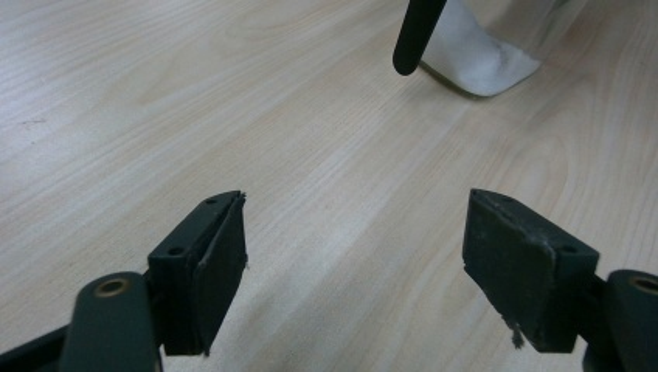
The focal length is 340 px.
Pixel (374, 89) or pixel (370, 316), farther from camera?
pixel (374, 89)

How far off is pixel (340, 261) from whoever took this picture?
13 cm

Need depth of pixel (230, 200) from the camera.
9 cm

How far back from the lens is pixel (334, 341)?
12 cm

